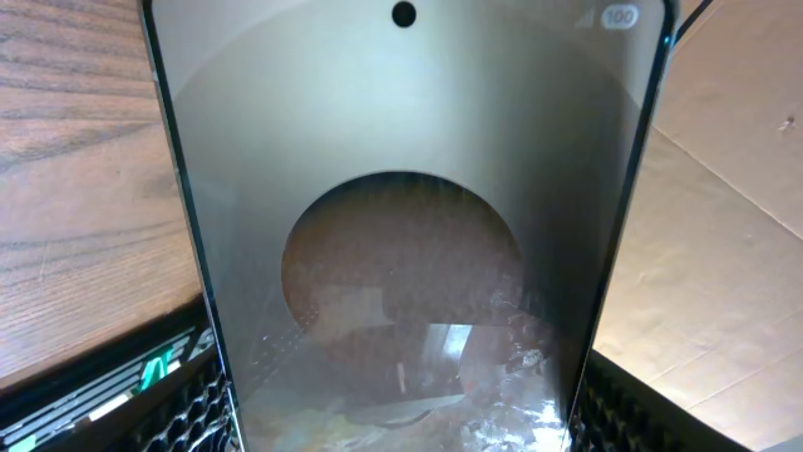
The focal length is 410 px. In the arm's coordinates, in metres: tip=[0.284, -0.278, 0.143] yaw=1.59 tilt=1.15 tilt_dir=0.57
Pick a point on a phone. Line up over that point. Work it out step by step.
Phone: at (408, 136)
Spot straight below the gripper: (400, 371)
Offset right in the picture: about 0.035 m
Offset up in the picture: about 0.029 m
Picture right, in the arm's axes = (cos(yaw), sin(yaw)) = (cos(1.59), sin(1.59)) = (-0.019, 1.000)
Picture up, in the arm's axes = (-sin(yaw), cos(yaw)) = (-1.000, -0.019)
Move = offset right * picture right + offset up * picture up = 0.035 * (-0.019, 1.000) + 0.029 * (-1.000, -0.019) = (-0.030, 0.034) m
Target = tip + move = (0.284, -0.278) + (-0.030, 0.034) = (0.254, -0.244) m
Distance to move = sqrt((-0.030)^2 + 0.034^2) = 0.045 m
Lined up already (within 0.02 m)? 0.045 >= 0.02, so no
